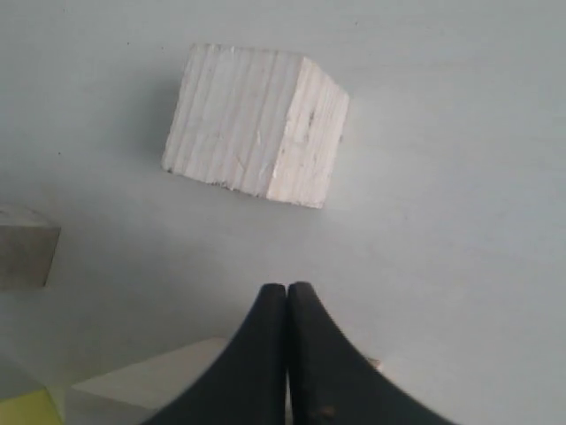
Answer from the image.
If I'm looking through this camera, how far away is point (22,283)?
25.4 centimeters

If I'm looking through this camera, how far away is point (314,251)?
18.7 centimeters

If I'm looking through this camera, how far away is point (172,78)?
23.2 centimeters

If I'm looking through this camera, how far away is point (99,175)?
25.1 centimeters

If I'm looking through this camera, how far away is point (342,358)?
8.0 centimeters

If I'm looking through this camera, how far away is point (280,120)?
14.5 centimeters

